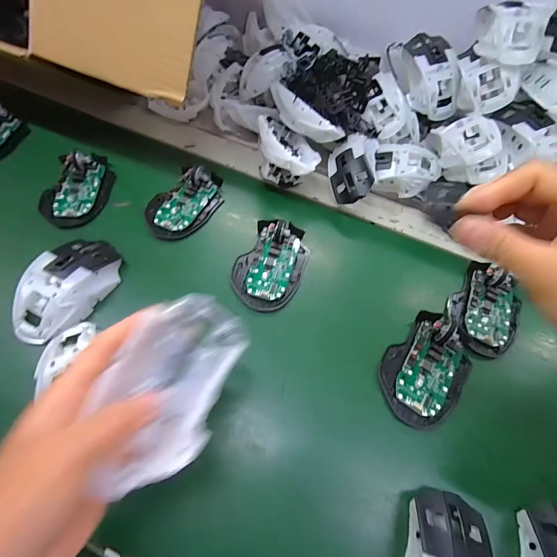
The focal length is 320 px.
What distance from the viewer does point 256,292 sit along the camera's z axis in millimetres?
336

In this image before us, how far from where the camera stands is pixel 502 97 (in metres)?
0.372

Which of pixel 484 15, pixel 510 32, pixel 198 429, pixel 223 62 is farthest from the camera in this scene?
pixel 223 62

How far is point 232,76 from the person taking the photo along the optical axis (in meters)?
0.458

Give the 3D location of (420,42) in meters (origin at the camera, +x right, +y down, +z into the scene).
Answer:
(0.186, -0.308, 0.418)

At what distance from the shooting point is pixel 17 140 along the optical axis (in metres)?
0.430

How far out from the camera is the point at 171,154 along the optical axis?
0.457 meters

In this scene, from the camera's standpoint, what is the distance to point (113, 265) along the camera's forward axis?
33.4cm

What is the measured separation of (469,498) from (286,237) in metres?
0.302

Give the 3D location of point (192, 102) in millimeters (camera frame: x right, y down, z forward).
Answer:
(-125, -254, 462)

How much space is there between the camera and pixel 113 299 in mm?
334

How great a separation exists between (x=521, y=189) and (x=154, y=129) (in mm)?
467

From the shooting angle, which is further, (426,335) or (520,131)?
(520,131)

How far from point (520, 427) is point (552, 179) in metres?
0.258

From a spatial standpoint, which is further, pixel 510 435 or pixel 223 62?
pixel 223 62

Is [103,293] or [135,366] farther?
[103,293]

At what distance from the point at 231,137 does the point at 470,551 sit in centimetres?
51.7

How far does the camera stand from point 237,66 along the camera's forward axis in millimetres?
469

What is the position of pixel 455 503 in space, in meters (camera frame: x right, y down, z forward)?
(0.138, 0.176, 0.251)

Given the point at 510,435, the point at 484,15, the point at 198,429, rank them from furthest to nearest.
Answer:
the point at 484,15, the point at 510,435, the point at 198,429

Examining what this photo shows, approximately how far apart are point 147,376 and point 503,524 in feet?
1.002

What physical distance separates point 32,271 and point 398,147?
42.7 centimetres

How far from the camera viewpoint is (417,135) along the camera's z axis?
1.420ft
